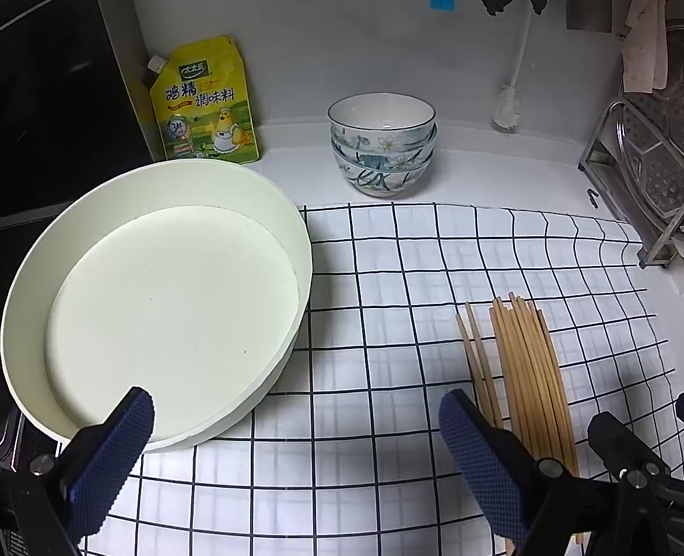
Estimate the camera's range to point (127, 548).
approx. 0.182 meters
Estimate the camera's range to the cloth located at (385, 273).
approx. 0.351 meters
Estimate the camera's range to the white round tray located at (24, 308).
approx. 0.238 meters
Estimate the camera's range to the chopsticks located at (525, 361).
approx. 0.299 meters
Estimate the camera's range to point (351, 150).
approx. 0.352 meters
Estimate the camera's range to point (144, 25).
approx. 0.303 meters
